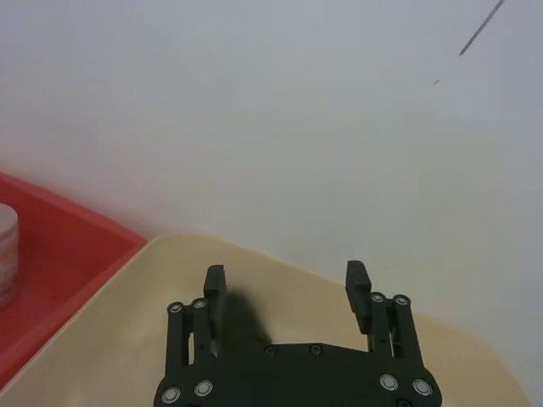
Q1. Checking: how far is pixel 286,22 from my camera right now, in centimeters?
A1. 24.6 centimeters.

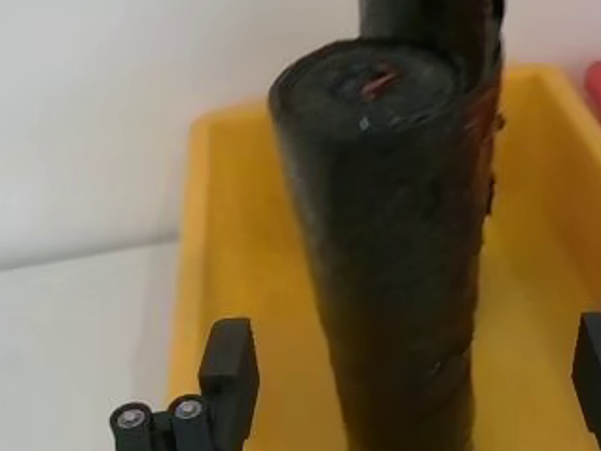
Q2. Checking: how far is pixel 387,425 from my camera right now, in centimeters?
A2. 21.8 centimeters.

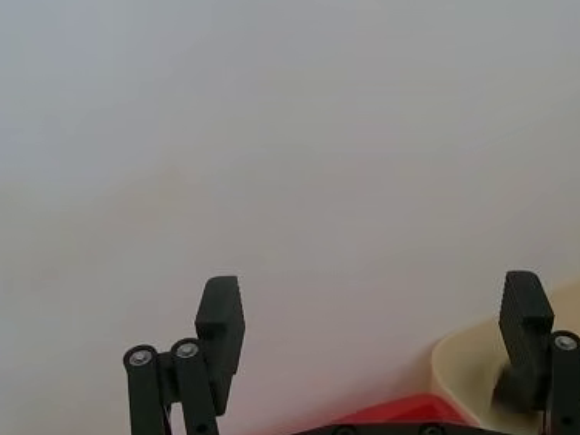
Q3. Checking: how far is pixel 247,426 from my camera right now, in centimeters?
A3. 38.0 centimeters.

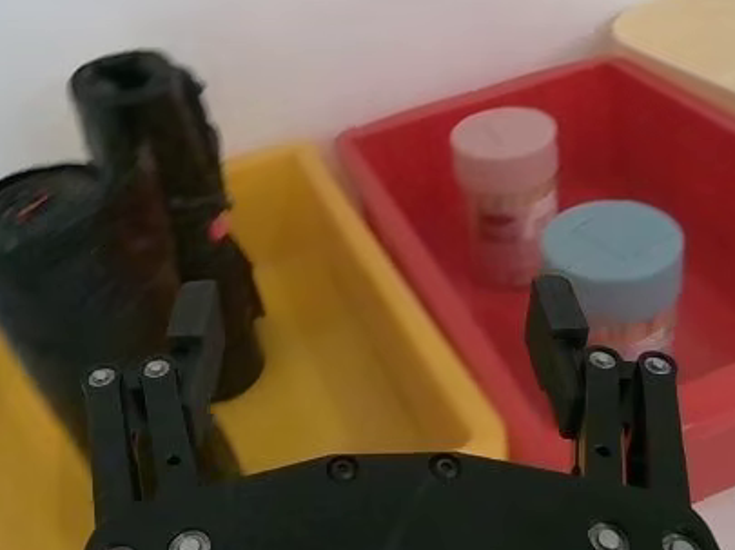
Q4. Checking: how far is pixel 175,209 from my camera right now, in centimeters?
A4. 28.5 centimeters.

